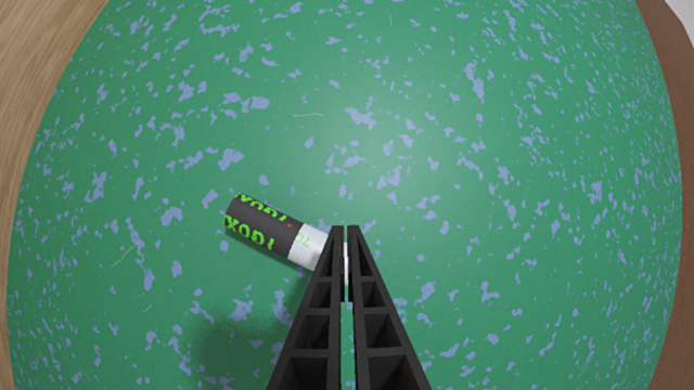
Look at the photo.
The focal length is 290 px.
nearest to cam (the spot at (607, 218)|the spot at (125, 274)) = The spot at (125, 274)
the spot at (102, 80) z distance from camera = 143 mm
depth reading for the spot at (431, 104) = 156 mm
